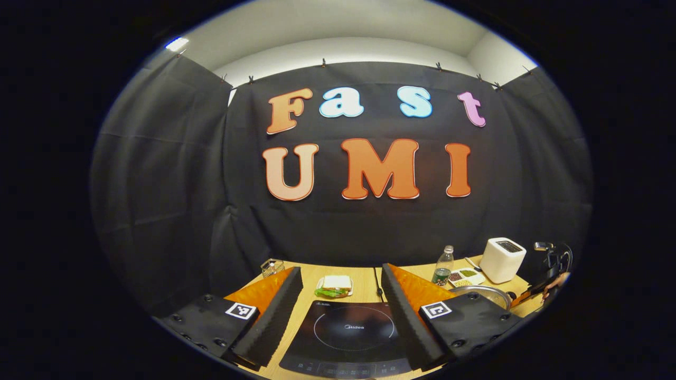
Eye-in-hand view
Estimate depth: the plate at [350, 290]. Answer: approximately 50.6cm
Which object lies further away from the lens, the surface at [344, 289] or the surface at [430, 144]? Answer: the surface at [430, 144]
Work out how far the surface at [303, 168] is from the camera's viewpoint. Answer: approximately 75.4cm
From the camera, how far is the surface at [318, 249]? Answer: approximately 79.9cm
